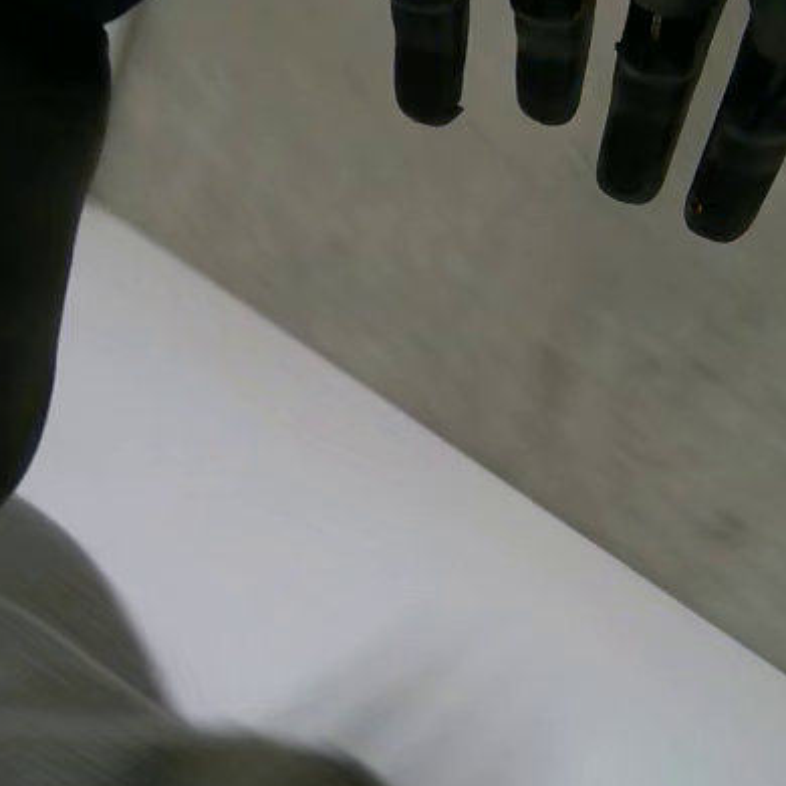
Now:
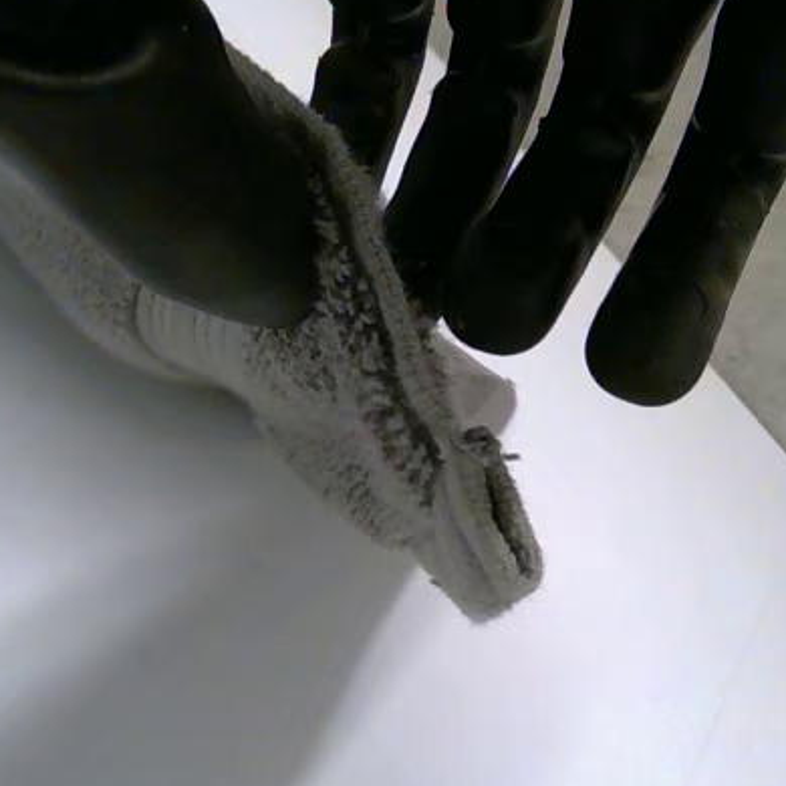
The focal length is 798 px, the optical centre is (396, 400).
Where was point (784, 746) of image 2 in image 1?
out of view
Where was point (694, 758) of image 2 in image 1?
out of view
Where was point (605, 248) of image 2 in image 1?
[720, 632]
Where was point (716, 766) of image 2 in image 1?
out of view
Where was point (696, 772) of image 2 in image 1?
out of view
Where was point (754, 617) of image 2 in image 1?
out of view
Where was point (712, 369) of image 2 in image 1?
out of view
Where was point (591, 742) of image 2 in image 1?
out of view
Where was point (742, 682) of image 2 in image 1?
out of view
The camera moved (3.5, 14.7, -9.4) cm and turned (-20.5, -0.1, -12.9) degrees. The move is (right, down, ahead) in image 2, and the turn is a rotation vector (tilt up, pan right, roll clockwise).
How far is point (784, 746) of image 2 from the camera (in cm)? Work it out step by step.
In image 1: out of view, so can't triangulate
Depth ≈ 43.2 cm
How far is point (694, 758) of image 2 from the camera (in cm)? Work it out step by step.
In image 1: out of view, so can't triangulate
Depth ≈ 37.8 cm
